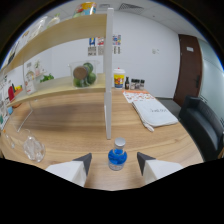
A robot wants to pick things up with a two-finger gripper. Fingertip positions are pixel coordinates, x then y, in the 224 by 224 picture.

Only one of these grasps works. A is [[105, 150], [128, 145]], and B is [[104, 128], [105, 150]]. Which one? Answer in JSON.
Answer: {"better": "A", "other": "slips"}

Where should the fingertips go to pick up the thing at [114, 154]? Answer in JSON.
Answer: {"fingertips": [[107, 141], [129, 162]]}

